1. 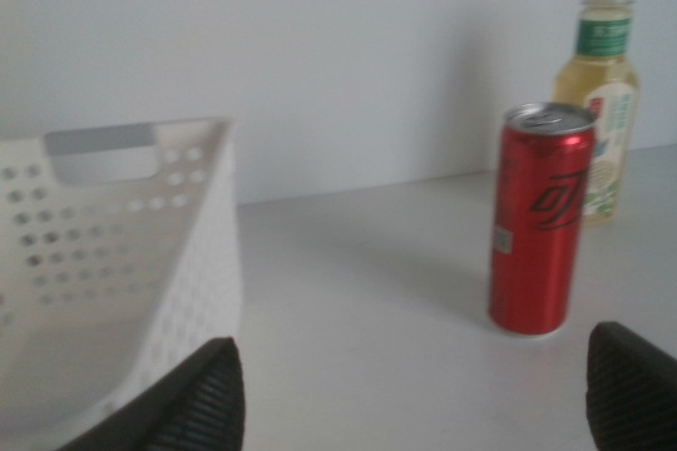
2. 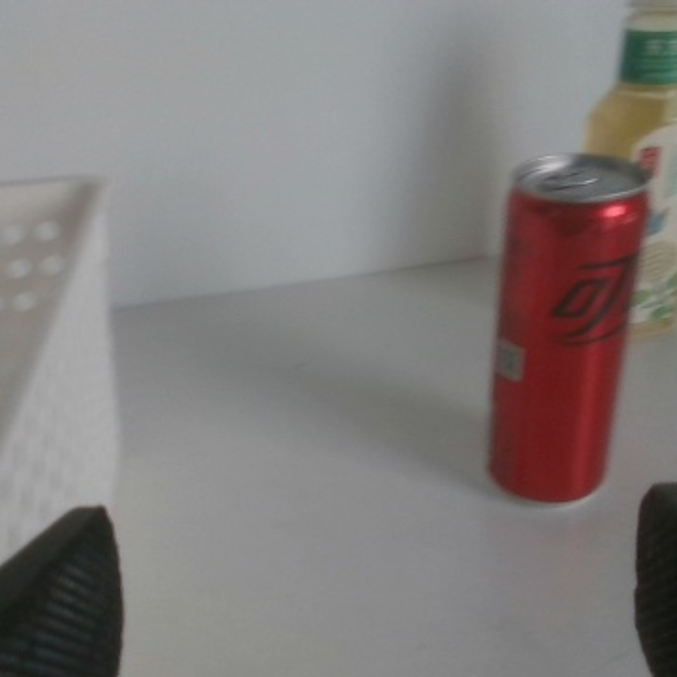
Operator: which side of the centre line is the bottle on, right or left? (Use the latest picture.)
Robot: right
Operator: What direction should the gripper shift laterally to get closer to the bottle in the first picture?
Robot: right
